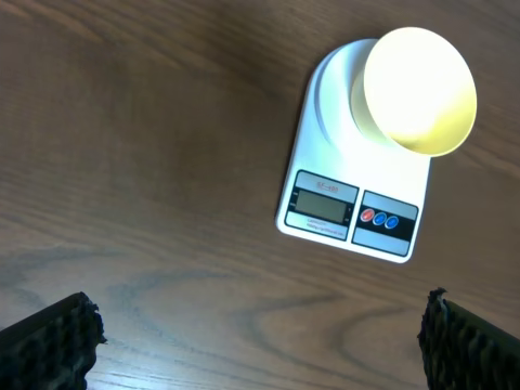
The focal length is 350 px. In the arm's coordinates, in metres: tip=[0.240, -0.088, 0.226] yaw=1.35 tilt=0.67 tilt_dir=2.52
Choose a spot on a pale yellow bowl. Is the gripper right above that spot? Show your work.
Pale yellow bowl: pixel (414, 99)
Spot straight below the gripper: (185, 269)
Error right in the image ≈ 0.214 m
Error up in the image ≈ 0.170 m
Image right, in the arm's axes = (cos(yaw), sin(yaw)) = (cos(1.35), sin(1.35)) = (0.219, 0.976)
Image up, in the arm's axes = (-sin(yaw), cos(yaw)) = (-0.976, 0.219)
Move = error right × image right + error up × image up = 0.214 × (0.219, 0.976) + 0.170 × (-0.976, 0.219) = (-0.119, 0.246) m
New position = tip + move = (0.240, -0.088) + (-0.119, 0.246) = (0.121, 0.158) m
Length of the move = √((-0.119)² + 0.246²) = 0.273 m
Lined up (within 0.02 m)? 0.273 ≥ 0.02, so no
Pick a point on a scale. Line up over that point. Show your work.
Scale: pixel (355, 180)
Spot straight below the gripper: (185, 269)
Error right in the image ≈ 0.160 m
Error up in the image ≈ 0.087 m
Image right, in the arm's axes = (cos(yaw), sin(yaw)) = (cos(1.35), sin(1.35)) = (0.219, 0.976)
Image up, in the arm's axes = (-sin(yaw), cos(yaw)) = (-0.976, 0.219)
Move = error right × image right + error up × image up = 0.160 × (0.219, 0.976) + 0.087 × (-0.976, 0.219) = (-0.050, 0.175) m
New position = tip + move = (0.240, -0.088) + (-0.050, 0.175) = (0.190, 0.087) m
Length of the move = √((-0.050)² + 0.175²) = 0.182 m
Lined up to begin with (within 0.02 m)? 0.182 ≥ 0.02, so no
